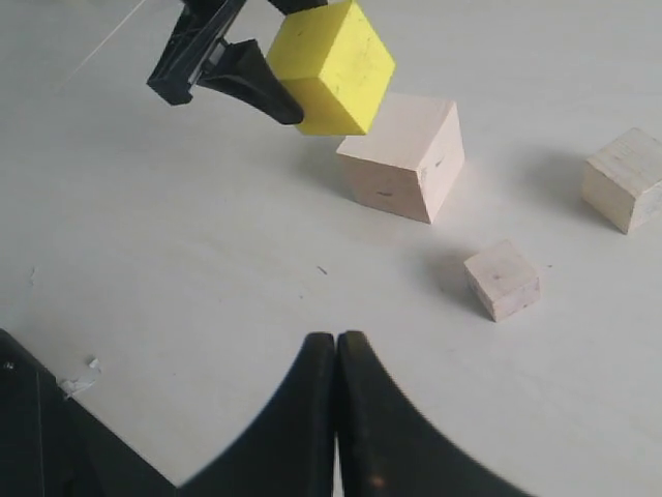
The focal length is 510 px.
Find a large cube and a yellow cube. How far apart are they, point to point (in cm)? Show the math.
Large cube: at (400, 168), depth ~ 42.2 cm
Yellow cube: at (327, 56), depth ~ 31.5 cm
Gap across the image ~ 8.2 cm
Depth gap = 42.2 - 31.5 = 10.7 cm
Straight-line distance = sqrt(gap across the image**2 + depth gap**2) = sqrt(8.2**2 + 10.7**2) = 13.5 cm
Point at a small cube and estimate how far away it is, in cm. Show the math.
Location: (622, 185)
Edges: (606, 147), (653, 215)
Span in pixels = sqrt((653 - 606)**2 + (215 - 147)**2) = 83 px
Real span ~ 6.5 cm
Depth = focal length * real span / span in pixels = 510 * 6.5 / 83 = 39.9 cm
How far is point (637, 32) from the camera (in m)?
0.52
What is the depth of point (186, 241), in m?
0.57
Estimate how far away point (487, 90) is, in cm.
54.4
